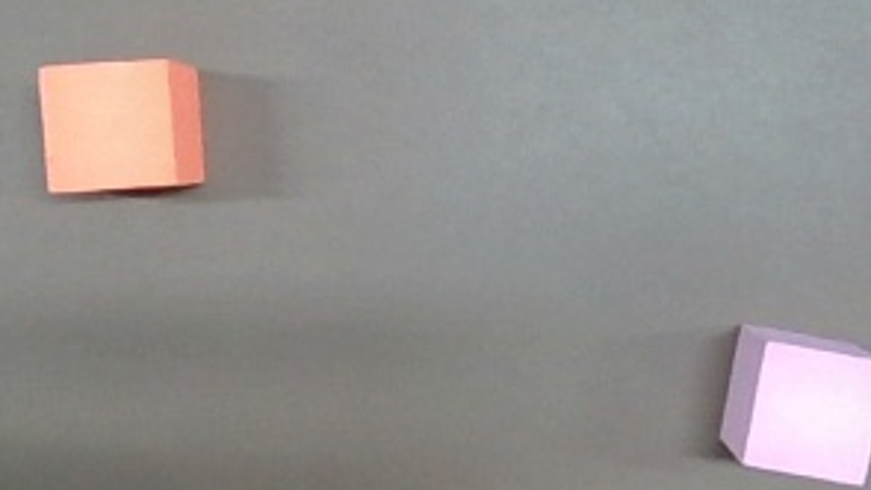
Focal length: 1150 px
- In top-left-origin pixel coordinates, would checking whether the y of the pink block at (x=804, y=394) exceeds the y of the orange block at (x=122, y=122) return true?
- Yes.
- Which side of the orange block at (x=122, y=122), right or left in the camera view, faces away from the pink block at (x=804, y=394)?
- Left.
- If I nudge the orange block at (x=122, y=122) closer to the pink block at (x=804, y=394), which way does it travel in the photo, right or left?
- Right.
